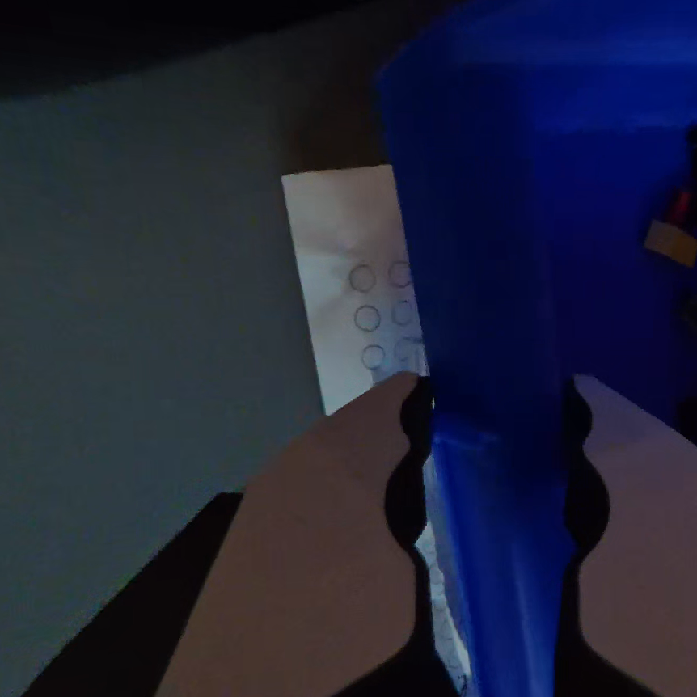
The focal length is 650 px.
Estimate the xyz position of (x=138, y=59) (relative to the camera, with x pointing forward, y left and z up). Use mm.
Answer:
(148, 36, 54)

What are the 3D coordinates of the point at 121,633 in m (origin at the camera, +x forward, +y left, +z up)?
(0.077, 0.024, -0.033)

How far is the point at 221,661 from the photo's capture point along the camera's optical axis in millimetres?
71

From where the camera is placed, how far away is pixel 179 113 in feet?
0.502

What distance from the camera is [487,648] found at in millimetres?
131

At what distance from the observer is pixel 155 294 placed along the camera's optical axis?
0.501 feet

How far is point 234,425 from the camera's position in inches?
6.22

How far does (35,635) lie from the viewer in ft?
0.485

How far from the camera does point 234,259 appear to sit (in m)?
0.157

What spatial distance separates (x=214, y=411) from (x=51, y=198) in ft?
0.166

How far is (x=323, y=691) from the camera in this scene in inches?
2.56

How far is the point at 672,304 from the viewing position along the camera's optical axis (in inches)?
7.16

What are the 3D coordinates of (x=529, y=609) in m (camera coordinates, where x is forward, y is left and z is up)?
(0.115, -0.035, -0.050)
